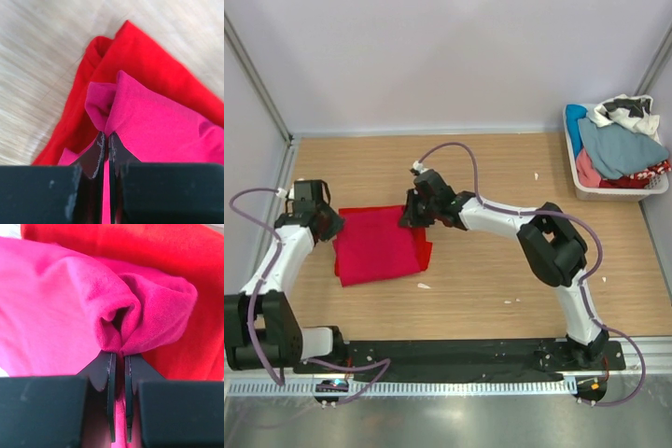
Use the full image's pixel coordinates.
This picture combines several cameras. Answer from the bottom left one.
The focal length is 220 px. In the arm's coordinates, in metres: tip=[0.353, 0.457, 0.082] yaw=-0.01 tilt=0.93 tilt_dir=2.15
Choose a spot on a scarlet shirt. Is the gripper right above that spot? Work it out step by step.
Scarlet shirt: pixel (203, 298)
Where the gripper would land: (160, 332)
Error right in the picture ≈ 0.043 m
Error up in the picture ≈ 0.033 m
Picture right, in the arm's axes = (cos(yaw), sin(yaw)) = (cos(-0.01), sin(-0.01)) = (1.000, -0.010)
Picture up, in the arm's axes = (-sin(yaw), cos(yaw)) = (0.010, 1.000)
Move = error right × picture right + error up × picture up = 0.043 × (1.000, -0.010) + 0.033 × (0.010, 1.000) = (0.043, 0.033) m
Target = tip + move = (0.353, 0.457) + (0.043, 0.033) = (0.396, 0.490) m
Distance to move = √(0.043² + 0.033²) = 0.054 m
Lined up (within 0.02 m)? 0.054 ≥ 0.02, so no
